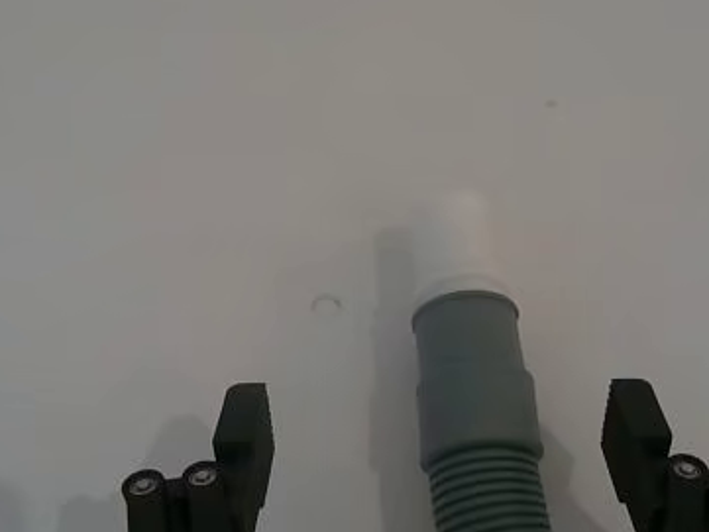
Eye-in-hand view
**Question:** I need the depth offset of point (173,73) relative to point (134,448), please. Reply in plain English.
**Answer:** Point (173,73) sits 57 mm further back.

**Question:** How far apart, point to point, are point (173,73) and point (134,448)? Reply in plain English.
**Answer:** Estimated: 116 mm.

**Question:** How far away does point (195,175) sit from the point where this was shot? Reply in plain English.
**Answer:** The camera is 224 mm from point (195,175).

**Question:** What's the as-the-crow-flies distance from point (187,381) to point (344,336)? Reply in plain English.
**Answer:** My estimate is 40 mm.

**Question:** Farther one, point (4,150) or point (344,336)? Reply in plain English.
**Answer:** I think point (4,150).

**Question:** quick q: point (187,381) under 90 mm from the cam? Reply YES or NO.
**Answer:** NO.

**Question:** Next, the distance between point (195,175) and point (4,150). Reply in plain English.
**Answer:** I'd say 56 mm.

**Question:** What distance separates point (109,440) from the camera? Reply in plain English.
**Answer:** 187 mm, roughly.

